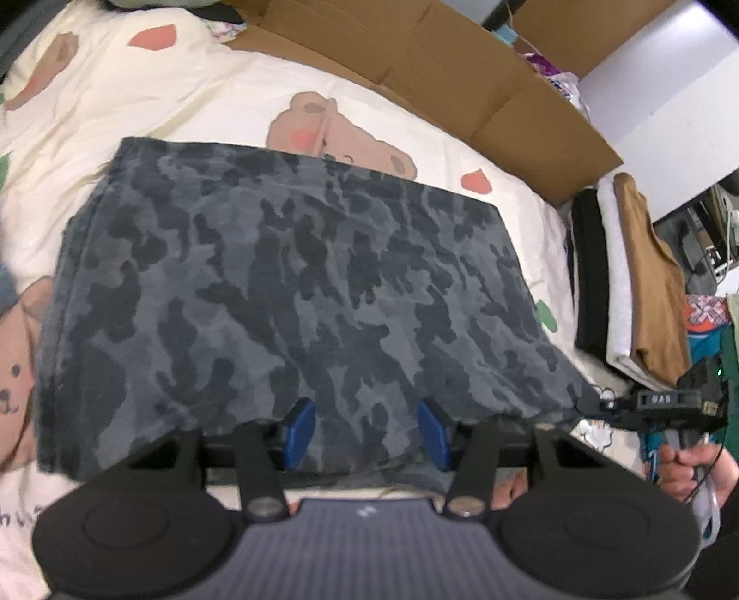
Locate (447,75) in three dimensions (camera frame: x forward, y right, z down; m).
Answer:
(0.474, 0.138, -0.431)

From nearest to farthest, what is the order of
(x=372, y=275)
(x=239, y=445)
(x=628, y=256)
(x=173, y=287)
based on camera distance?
(x=239, y=445) → (x=173, y=287) → (x=372, y=275) → (x=628, y=256)

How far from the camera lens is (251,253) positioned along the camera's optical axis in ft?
0.831

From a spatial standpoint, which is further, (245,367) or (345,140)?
(345,140)

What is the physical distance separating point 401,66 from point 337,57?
0.110 m

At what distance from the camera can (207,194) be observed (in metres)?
0.248

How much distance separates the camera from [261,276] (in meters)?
0.252

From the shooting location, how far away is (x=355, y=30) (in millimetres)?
396

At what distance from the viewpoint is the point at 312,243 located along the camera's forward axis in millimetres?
285

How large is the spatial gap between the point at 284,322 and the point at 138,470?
193 millimetres

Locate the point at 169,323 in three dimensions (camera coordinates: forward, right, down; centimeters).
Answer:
(20.4, -13.7, 0.3)

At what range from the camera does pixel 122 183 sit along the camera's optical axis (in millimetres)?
212

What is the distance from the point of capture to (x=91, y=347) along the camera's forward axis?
6.46 inches

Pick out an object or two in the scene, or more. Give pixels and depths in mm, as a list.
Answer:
- camo cloth (287,286): 261 mm

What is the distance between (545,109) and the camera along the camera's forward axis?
45.8 centimetres

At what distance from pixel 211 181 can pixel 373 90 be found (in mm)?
404

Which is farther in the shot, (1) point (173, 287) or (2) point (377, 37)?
(2) point (377, 37)

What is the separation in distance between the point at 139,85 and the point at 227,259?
0.291 meters
